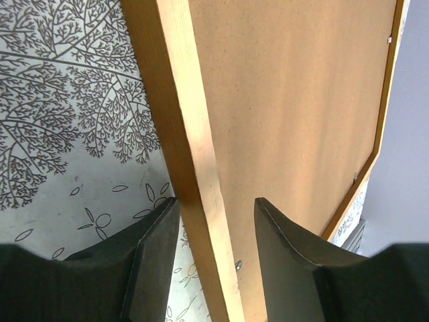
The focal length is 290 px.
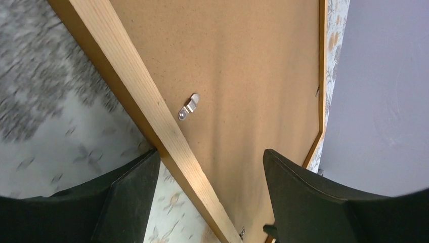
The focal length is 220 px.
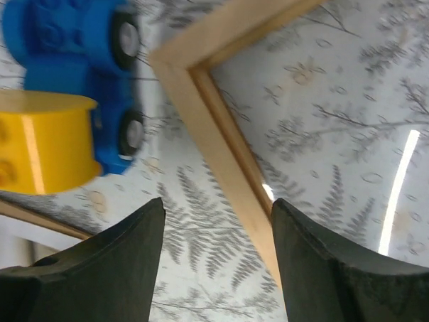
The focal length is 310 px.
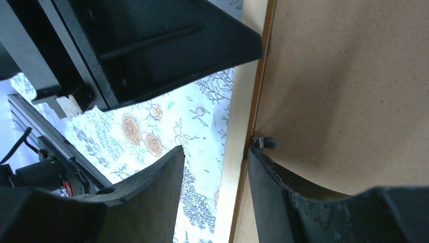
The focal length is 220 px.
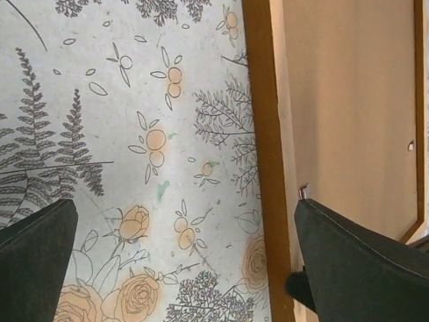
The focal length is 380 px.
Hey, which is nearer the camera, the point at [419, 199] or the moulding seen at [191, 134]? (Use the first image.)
The moulding seen at [191, 134] is nearer.
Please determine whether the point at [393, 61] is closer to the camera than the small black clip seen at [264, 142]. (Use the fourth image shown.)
Yes
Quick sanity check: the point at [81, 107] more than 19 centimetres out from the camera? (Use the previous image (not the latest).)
No
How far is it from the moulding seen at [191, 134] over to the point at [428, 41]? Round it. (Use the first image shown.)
Just about 64 centimetres.
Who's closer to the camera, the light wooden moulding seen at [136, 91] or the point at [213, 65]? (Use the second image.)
The light wooden moulding seen at [136, 91] is in front.
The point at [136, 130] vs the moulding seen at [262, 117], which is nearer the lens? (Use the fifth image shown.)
The point at [136, 130] is in front.
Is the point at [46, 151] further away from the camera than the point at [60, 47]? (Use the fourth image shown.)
Yes
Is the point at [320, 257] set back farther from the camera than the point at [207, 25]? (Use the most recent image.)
No
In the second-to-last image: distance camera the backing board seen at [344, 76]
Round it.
Depth: 11 centimetres.
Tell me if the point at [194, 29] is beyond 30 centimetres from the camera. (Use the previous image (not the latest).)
No
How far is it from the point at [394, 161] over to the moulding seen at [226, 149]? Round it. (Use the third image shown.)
About 9 centimetres.
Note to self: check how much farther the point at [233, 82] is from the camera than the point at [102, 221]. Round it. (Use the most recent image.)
Estimated 6 centimetres.
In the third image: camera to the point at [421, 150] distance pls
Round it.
15 centimetres or so.
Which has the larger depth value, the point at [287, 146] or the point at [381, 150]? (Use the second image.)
The point at [381, 150] is the farther one.
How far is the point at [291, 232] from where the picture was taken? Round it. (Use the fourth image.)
The camera is 6 centimetres from the point at [291, 232].
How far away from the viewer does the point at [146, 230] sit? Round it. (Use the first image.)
10 centimetres, roughly.
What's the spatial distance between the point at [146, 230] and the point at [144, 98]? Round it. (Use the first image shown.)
I get 6 centimetres.
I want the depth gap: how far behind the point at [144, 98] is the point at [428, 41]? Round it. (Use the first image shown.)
I'd say 42 centimetres.
